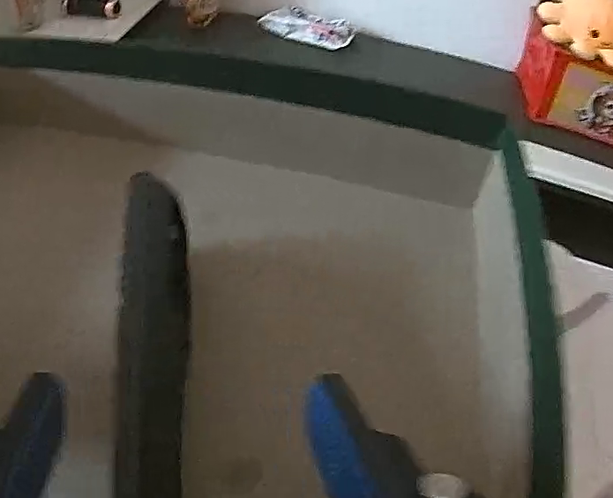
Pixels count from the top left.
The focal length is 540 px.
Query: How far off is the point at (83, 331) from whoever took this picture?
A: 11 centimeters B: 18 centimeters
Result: B
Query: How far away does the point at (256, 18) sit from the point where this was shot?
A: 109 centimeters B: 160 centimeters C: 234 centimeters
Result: A
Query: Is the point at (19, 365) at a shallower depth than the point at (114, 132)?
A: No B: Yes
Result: B
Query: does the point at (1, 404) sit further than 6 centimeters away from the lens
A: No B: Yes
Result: B
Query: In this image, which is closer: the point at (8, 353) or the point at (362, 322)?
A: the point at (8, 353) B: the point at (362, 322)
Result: A
